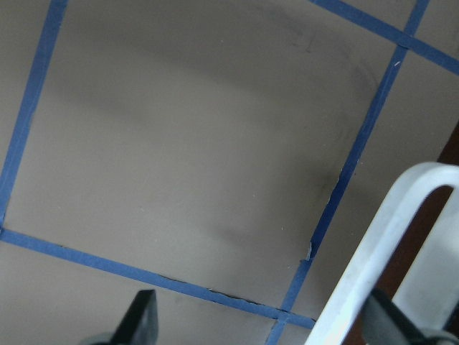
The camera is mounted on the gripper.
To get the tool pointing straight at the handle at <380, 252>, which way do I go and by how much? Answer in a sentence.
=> Shift it 46 mm to the right and 31 mm up.
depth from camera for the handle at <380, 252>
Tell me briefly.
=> Looks like 129 mm.
